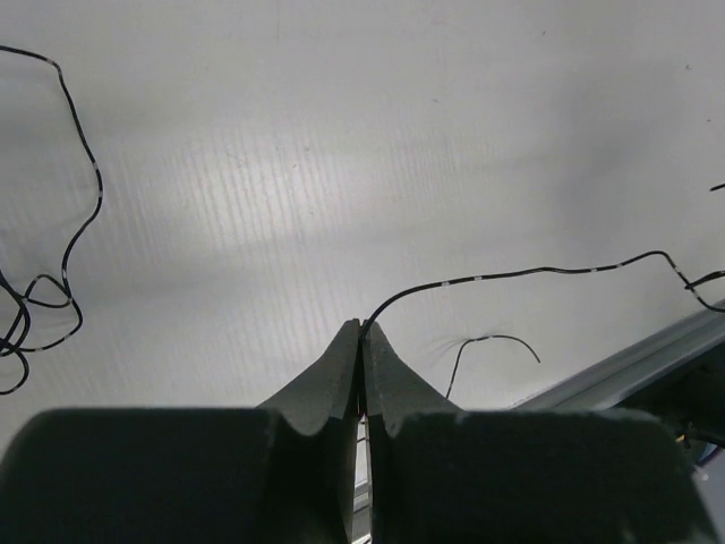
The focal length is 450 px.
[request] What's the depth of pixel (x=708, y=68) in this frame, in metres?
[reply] I'd say 0.377 metres.
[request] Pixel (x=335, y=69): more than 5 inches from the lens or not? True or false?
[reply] true
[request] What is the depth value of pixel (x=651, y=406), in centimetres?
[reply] Roughly 42.3 centimetres.
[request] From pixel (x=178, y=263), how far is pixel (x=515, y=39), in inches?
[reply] They're about 9.7 inches apart.
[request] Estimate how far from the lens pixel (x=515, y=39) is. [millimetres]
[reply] About 281 millimetres from the camera.
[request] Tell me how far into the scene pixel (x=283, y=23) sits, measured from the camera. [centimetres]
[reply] 21.6 centimetres from the camera.
